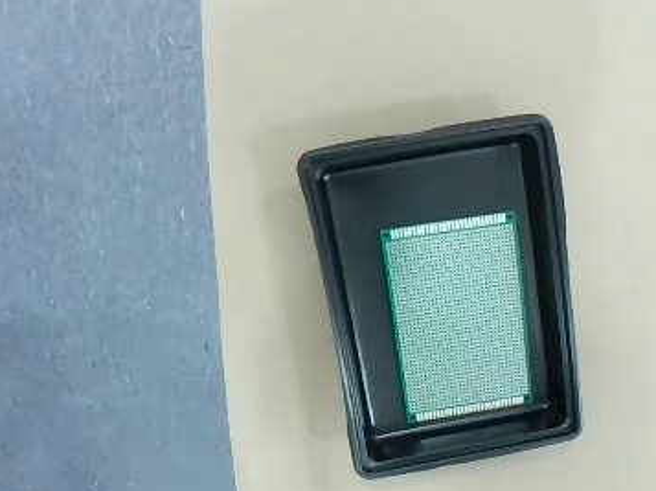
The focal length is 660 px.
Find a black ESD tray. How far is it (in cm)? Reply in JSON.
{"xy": [484, 168], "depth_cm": 35.8}
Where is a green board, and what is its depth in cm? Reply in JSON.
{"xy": [454, 273], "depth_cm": 37.9}
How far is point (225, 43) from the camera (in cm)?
34.6
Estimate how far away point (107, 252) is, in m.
1.279
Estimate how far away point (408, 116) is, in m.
0.357
